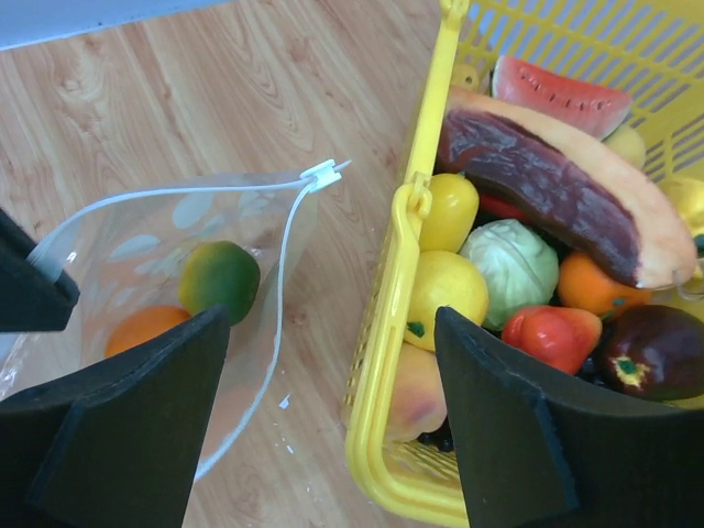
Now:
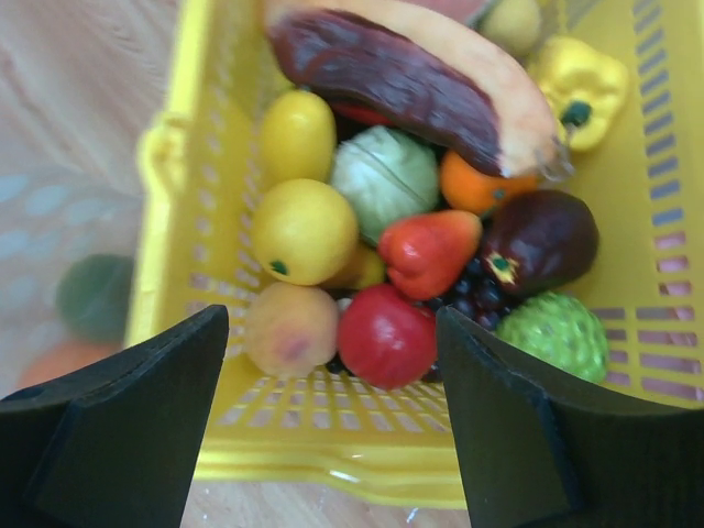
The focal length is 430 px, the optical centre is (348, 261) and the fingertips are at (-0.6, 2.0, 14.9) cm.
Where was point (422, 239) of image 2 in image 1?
[556, 328]
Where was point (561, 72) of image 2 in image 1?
[697, 207]
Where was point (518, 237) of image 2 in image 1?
[650, 344]
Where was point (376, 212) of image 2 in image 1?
[505, 295]
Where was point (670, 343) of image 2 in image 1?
out of view
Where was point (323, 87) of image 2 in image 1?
[476, 176]
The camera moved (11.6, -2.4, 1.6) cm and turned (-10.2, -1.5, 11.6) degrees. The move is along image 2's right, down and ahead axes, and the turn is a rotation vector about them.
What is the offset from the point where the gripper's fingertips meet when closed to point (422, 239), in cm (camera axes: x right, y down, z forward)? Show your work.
Same point in image 1: (556, 328)
Lens distortion: small
Without the rotation = (556, 328) rotated by (10.2, 1.5, -11.6) degrees = (571, 207)
Shift in x = 571 - 422 = 149 px
Pixels from centre = 571 - 348 = 223 px
Depth = (focal length · move right - pixels from centre · move ahead) / shift = (430 · 11.6 - 223 · 1.6) / 149 = (4988 - 356.8) / 149 = 4631.2 / 149 = 31.1 cm
Right of the camera = (x - centre x) · depth / focal length = (422 - 348) · 31.1 / 430 = 5.4 cm
Down from the camera = (y - centre y) · depth / focal length = (239 - 261) · 31.1 / 430 = -1.6 cm
From the fingertips = (right, down, depth) - fingertips = (5.4, -1.6, 31.1) - (-0.6, 2.0, 14.9) = (6.0, -3.6, 16.2) cm
Is that point where the fingertips would close? no
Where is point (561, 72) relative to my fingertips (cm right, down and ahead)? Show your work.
Same point in image 1: (697, 207)
Lens distortion: small
Without the rotation = (697, 207) rotated by (10.2, 1.5, -11.6) degrees = (709, 48)
Shift in x = 709 - 561 = 148 px
Pixels from centre = 709 - 348 = 361 px
Depth = (focal length · move right - pixels from centre · move ahead) / shift = (430 · 11.6 - 361 · 1.6) / 148 = (4988 - 577.6) / 148 = 4410.4 / 148 = 29.8 cm
Right of the camera ≈ 15.0 cm
Down from the camera ≈ -13.3 cm
From the fingertips = (right, down, depth) - fingertips = (15.0, -13.3, 29.8) - (-0.6, 2.0, 14.9) = (15.6, -15.3, 14.9) cm
Is that point where the fingertips would close? no
